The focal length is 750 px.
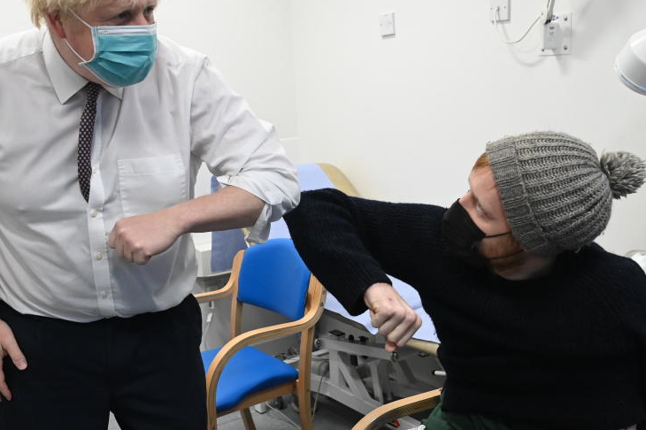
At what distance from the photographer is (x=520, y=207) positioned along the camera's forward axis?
125 cm

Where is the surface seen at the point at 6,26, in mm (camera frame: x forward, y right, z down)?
(2901, -1210, -721)

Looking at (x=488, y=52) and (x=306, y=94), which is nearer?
(x=488, y=52)

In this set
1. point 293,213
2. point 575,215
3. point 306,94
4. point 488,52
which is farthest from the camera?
point 306,94

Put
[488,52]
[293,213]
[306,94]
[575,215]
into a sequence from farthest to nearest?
[306,94]
[488,52]
[293,213]
[575,215]

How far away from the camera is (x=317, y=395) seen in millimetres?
3076

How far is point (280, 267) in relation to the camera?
255 centimetres

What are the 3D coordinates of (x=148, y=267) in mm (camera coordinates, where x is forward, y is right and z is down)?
(1398, -326, 98)

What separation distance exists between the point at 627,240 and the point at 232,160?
1.39m

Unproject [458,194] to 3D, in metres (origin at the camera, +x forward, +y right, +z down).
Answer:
(2.80, 0.50, -0.08)

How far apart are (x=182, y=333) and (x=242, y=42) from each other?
2177 millimetres

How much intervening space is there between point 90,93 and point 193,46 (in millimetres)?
1963

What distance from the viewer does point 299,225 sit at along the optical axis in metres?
1.54

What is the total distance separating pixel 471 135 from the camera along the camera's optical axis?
2.72 metres

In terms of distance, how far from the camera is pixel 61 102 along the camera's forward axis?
4.37ft

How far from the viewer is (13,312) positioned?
141 centimetres

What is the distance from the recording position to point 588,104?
2.32m

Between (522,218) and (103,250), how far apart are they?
28.8 inches

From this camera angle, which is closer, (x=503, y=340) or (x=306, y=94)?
(x=503, y=340)

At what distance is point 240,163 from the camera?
55.8 inches

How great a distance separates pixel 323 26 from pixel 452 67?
2.74 ft

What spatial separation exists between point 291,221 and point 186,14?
1977mm

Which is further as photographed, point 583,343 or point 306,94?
point 306,94
